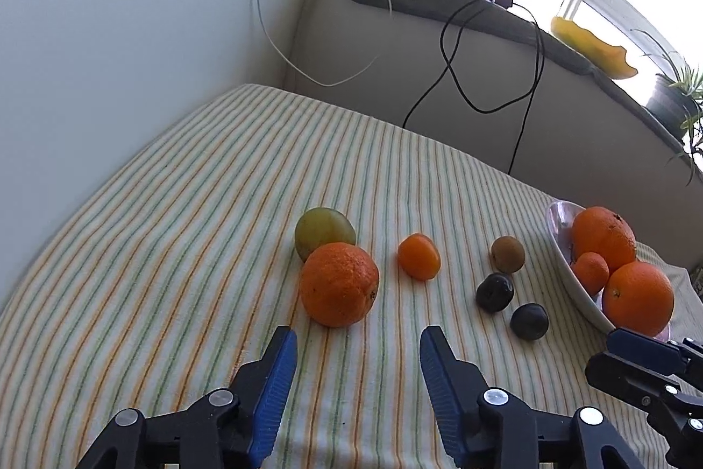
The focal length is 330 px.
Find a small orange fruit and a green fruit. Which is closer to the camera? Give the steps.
Small orange fruit: pixel (419, 258), depth ≈ 19.0 cm
Green fruit: pixel (325, 228), depth ≈ 16.6 cm
Comparison: 16.6 < 19.0
Answer: green fruit
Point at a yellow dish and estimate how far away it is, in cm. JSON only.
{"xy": [595, 45], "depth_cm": 36.4}
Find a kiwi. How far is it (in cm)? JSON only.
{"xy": [508, 253], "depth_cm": 21.4}
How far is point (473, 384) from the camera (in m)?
0.082
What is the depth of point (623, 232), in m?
0.217
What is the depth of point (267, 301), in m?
0.151
